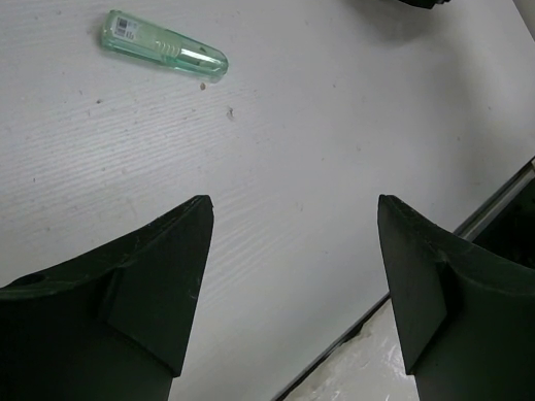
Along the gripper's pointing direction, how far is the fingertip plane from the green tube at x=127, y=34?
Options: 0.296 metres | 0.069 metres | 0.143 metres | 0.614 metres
0.143 metres
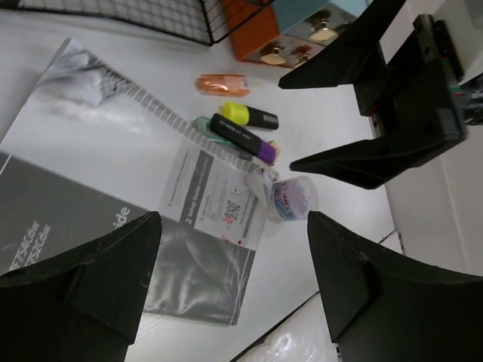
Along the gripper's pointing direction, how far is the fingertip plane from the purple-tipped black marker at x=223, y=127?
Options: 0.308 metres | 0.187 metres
0.187 metres
